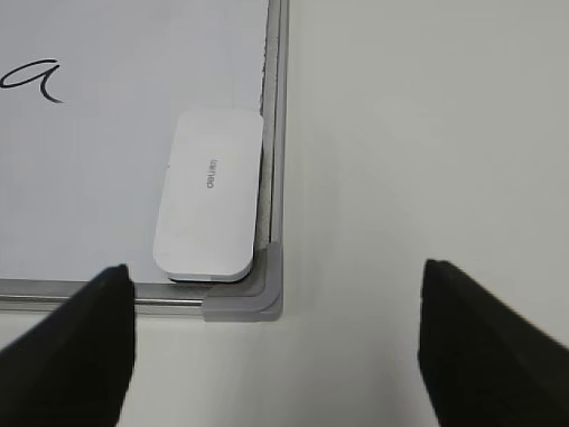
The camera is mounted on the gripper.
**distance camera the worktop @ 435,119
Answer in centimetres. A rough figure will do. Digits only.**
42

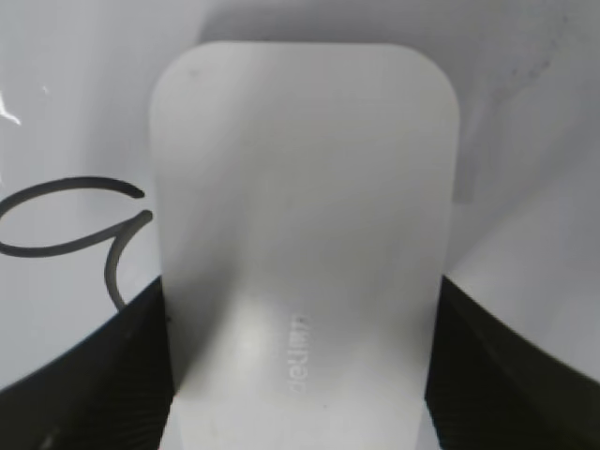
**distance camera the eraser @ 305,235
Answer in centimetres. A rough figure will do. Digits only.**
10

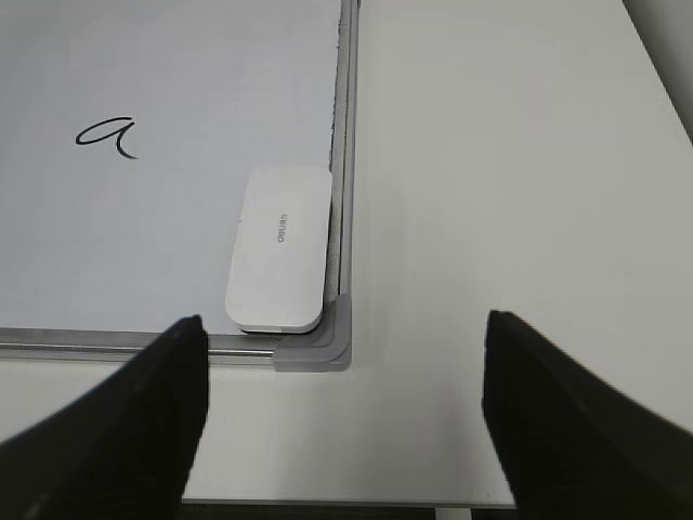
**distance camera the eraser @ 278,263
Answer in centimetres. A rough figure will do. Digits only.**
34

